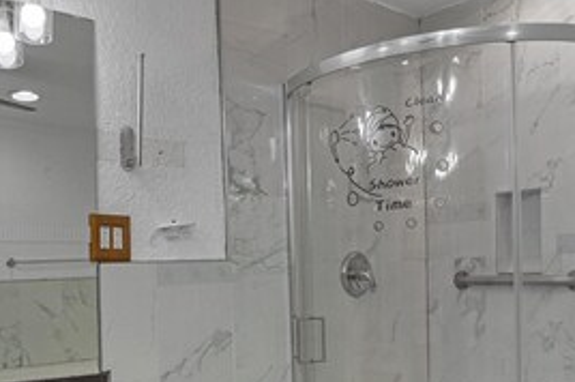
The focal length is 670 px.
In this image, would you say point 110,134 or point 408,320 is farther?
point 408,320

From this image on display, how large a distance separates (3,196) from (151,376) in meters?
0.72

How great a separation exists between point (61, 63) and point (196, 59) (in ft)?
1.65

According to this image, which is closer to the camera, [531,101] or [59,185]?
[59,185]

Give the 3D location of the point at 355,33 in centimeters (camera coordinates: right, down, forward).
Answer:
(26, -63, 292)

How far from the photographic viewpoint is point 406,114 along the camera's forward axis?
7.91 ft

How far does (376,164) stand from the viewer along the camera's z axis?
245 cm

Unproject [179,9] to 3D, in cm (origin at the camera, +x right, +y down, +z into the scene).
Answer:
(-37, -59, 230)

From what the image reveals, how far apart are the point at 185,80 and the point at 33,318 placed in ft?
3.06

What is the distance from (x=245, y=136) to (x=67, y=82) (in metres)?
0.69

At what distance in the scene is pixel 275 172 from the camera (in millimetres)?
2513

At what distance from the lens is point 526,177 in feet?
7.79

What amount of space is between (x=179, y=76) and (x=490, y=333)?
139 centimetres

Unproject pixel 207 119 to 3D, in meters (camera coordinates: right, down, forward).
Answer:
(-0.28, -0.24, 2.32)

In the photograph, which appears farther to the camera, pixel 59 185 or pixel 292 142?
pixel 292 142

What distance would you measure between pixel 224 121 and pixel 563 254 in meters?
1.23

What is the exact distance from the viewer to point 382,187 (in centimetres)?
244

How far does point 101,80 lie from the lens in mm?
2046

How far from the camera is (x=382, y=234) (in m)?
2.46

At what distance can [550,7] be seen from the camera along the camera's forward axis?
2778mm

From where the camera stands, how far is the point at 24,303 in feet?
5.94
